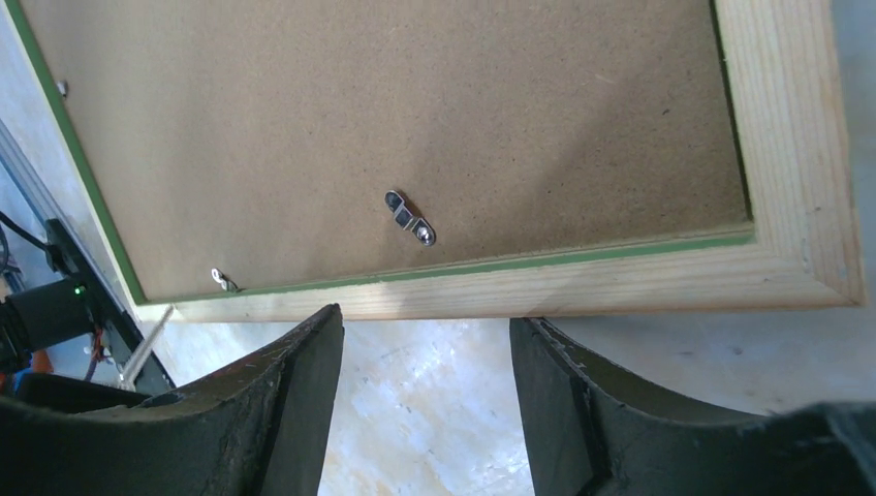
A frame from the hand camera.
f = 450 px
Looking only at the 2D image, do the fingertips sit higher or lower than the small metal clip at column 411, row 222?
Lower.
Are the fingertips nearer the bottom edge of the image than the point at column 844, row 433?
No.
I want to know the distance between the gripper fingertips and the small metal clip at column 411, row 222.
33 millimeters.
